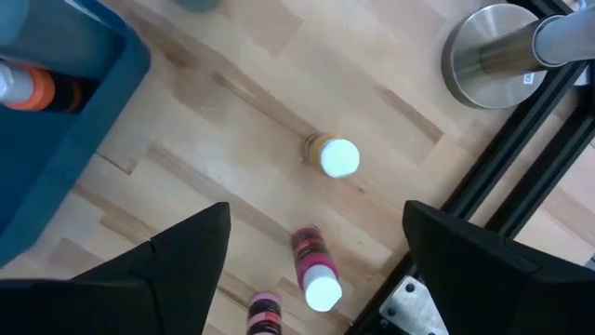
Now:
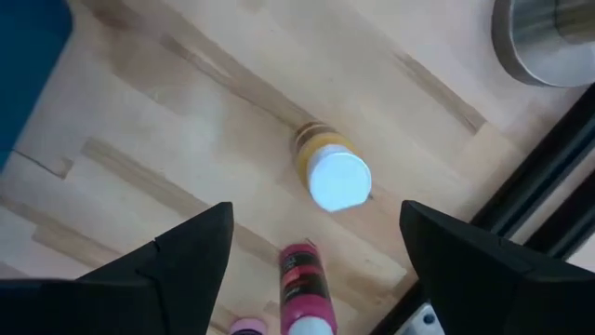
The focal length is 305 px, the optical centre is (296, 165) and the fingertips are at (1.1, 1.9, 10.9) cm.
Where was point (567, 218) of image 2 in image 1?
[511, 205]
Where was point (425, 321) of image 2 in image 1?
[407, 290]
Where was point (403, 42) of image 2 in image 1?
[381, 78]
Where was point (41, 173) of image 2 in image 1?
[113, 170]
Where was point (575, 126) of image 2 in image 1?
[506, 136]
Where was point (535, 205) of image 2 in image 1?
[483, 195]
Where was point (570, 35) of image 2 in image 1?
[494, 74]
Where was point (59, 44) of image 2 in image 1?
[141, 75]
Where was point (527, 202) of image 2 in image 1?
[477, 192]
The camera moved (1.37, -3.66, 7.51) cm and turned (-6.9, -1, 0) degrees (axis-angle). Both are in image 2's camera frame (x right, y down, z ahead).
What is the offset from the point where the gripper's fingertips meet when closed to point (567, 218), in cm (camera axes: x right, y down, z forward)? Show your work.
Same point in image 1: (511, 205)
Lens distortion: small
Corrected for the turn = (511, 205) rotated by (6.9, 1, 0) degrees = (517, 168)
Shift in x = 517 - 567 = -50 px
Pixels from centre = 517 - 296 = 221 px
Depth = (focal length * move right - pixels from centre * move ahead) / shift = (305 * 1.37 - 221 * 7.51) / (-50) = (417.85 - 1659.71) / (-50) = -1241.86 / (-50) = 24.8 cm
Right of the camera ≈ 22.4 cm
Down from the camera ≈ 4.4 cm
From the fingertips = (right, down, depth) - fingertips = (22.4, 4.4, 24.8) - (1.1, 1.9, 10.9) = (21.3, 2.5, 13.9) cm
Between the fingers? no
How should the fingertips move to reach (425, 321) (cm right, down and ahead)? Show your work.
Same point in image 1: (407, 290)
Lens distortion: small
Corrected for the turn = (407, 290) rotated by (6.9, 1, 0) degrees = (408, 250)
Shift in y = 250 - 321 = -71 px
Pixels from centre = 250 - 165 = 85 px
Depth = (focal length * move down - pixels from centre * move ahead) / shift = (305 * (-3.66) - 85 * 7.51) / (-71) = (-1116.3 - 638.35) / (-71) = -1754.65 / (-71) = 24.7 cm
Right of the camera ≈ 10.6 cm
Down from the camera ≈ 12.8 cm
From the fingertips = (right, down, depth) - fingertips = (10.6, 12.8, 24.7) - (1.1, 1.9, 10.9) = (9.5, 10.9, 13.8) cm
Between the fingers? no
